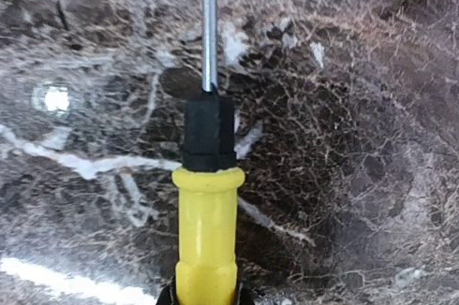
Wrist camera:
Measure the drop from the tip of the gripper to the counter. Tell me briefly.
To bring its tips level with the counter, the hand must descend 1.9 cm.
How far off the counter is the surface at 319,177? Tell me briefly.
The surface at 319,177 is 0.0 cm above the counter.
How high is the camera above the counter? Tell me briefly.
The camera is 11.1 cm above the counter.
